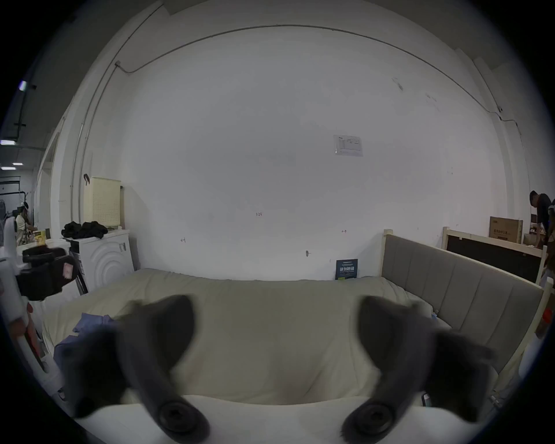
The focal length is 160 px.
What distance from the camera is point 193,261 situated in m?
1.23

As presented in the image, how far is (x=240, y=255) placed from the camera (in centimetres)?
120.0

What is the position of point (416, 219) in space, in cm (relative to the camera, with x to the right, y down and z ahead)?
(120.2, -2.6, 108.7)

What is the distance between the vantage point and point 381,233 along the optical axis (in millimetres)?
1123

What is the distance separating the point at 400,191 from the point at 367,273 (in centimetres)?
72.6

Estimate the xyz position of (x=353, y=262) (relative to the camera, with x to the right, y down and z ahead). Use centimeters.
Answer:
(58.4, 30.6, 115.6)

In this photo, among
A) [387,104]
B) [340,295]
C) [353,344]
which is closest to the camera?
[353,344]

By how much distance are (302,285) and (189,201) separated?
3.511 ft

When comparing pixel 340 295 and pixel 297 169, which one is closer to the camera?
pixel 340 295

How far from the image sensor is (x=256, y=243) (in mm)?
1187

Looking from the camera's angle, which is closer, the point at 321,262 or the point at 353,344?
the point at 353,344

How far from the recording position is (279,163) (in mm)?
1132

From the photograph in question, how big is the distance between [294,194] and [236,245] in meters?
0.57

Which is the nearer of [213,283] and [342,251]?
[213,283]

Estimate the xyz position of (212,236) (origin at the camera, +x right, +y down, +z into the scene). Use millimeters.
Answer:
(-505, 111, 1203)

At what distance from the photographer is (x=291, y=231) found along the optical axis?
1168 millimetres

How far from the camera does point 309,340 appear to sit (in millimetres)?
521

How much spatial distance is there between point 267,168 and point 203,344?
110.4 cm

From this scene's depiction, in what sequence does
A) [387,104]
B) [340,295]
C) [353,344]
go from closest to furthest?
[353,344] → [340,295] → [387,104]

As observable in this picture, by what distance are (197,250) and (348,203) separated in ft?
4.04

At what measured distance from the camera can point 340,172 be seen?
1111 mm

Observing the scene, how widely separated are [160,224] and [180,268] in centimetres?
42.8

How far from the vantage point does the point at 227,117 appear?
1119 millimetres
